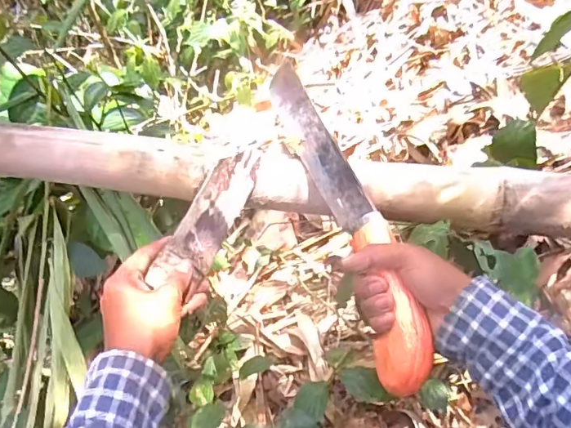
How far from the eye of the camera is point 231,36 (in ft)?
5.790

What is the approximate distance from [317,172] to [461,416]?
41.9cm

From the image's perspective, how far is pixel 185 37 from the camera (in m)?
1.908

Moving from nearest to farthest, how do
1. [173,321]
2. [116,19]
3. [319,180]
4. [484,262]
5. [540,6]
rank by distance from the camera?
1. [173,321]
2. [484,262]
3. [319,180]
4. [540,6]
5. [116,19]

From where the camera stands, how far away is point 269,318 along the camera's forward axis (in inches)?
44.26

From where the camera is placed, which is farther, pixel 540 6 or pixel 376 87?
pixel 376 87

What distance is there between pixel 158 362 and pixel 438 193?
325 mm

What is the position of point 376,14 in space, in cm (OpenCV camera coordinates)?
(30.6, -66.8, 158.0)

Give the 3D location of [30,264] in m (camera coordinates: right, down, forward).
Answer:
(-0.382, 0.075, 0.723)

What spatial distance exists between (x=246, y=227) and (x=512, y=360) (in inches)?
35.25

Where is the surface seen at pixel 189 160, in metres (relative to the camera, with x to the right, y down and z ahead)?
(-0.110, -0.062, 0.551)

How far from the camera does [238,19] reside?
1776 millimetres

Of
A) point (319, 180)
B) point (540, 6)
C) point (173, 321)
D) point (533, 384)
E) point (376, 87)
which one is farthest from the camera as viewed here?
point (376, 87)

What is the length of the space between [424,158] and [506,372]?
0.764 meters

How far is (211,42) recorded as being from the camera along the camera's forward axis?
185.7cm

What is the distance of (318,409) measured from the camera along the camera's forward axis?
0.660 meters

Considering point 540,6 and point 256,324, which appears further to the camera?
point 540,6

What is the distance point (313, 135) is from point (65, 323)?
0.404 m

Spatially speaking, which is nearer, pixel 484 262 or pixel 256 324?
pixel 484 262

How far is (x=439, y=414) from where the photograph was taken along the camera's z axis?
685mm

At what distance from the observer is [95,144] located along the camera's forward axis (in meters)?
0.572

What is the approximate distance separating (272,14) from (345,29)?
1.006ft

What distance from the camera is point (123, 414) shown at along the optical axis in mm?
335
